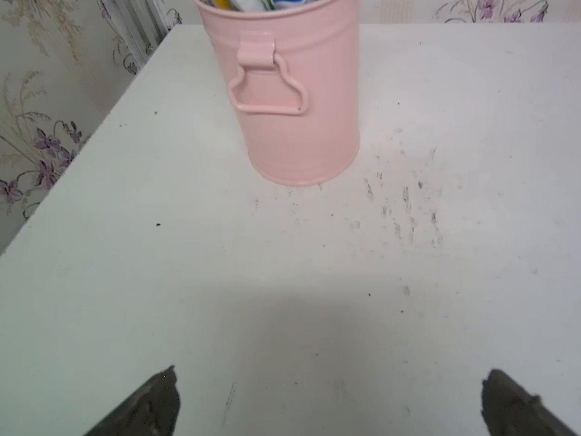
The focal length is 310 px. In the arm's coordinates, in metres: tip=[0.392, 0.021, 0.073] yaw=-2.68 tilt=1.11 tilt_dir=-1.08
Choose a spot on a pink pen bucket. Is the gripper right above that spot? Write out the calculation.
Pink pen bucket: at (323, 103)
Going straight down, the gripper lands at: (341, 414)
Offset right in the picture ≈ -0.003 m
Offset up in the picture ≈ 0.144 m
Picture right, in the arm's axes = (cos(yaw), sin(yaw)) = (cos(-2.68), sin(-2.68)) = (-0.895, -0.445)
Picture up, in the arm's axes = (-sin(yaw), cos(yaw)) = (0.445, -0.895)
Move = offset right × picture right + offset up × picture up = -0.003 × (-0.895, -0.445) + 0.144 × (0.445, -0.895) = (0.067, -0.128) m
Target = tip + move = (0.392, 0.021) + (0.067, -0.128) = (0.459, -0.107) m
Distance to move = √(0.067² + (-0.128)²) = 0.144 m
Lined up (within 0.02 m)? 0.144 ≥ 0.02, so no
